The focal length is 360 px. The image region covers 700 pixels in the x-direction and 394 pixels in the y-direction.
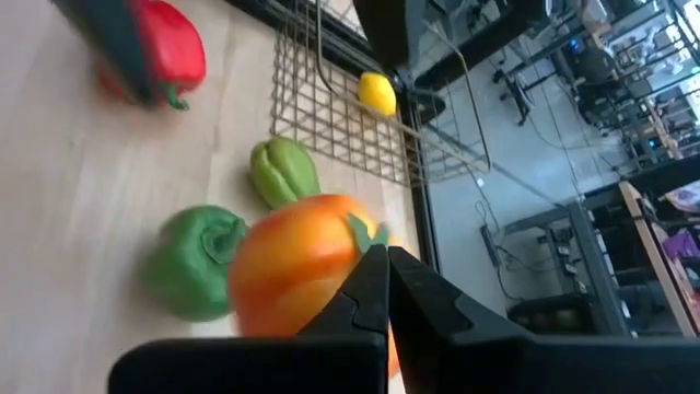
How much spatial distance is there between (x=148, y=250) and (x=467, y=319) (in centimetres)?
27.7

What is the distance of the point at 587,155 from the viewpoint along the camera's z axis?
5144 millimetres

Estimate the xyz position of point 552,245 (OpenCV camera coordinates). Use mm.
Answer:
(1488, 350, 2628)

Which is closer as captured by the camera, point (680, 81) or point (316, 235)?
point (316, 235)

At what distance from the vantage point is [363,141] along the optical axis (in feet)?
1.652

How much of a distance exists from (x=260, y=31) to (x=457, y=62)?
1627 millimetres

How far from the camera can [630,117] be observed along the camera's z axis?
4.802 m

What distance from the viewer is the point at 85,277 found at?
24.2 centimetres

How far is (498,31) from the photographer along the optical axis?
5.524 feet

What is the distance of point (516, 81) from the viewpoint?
3.989m

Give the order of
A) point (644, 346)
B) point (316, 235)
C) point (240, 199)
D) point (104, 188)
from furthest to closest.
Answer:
point (240, 199) → point (104, 188) → point (316, 235) → point (644, 346)

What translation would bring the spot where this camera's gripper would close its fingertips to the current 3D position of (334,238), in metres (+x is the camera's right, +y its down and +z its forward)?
(-0.017, -0.006, 0.006)

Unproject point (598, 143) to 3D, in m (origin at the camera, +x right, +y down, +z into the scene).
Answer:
(3.620, -0.807, 5.181)

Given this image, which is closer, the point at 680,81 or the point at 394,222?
the point at 394,222

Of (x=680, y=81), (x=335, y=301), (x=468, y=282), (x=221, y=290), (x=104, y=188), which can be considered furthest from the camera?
(x=680, y=81)

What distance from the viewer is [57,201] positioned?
0.246 metres

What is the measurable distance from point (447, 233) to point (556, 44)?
2.664 metres

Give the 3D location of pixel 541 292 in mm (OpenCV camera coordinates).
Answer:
(1447, 721, 2703)

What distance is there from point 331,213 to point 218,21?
1.247ft

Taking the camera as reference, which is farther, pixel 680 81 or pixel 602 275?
pixel 680 81

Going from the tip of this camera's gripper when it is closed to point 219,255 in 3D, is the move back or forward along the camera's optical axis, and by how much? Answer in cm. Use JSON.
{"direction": "forward", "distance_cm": 12.3}

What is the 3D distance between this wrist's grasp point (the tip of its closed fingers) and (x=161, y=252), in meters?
0.174

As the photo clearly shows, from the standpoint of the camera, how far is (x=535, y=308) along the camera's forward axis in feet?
7.338

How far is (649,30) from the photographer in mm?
4373

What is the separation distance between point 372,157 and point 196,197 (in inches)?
9.74

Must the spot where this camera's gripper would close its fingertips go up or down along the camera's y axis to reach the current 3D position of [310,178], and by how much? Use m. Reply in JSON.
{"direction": "up", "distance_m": 0.037}

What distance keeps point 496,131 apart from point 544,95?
7.054 ft
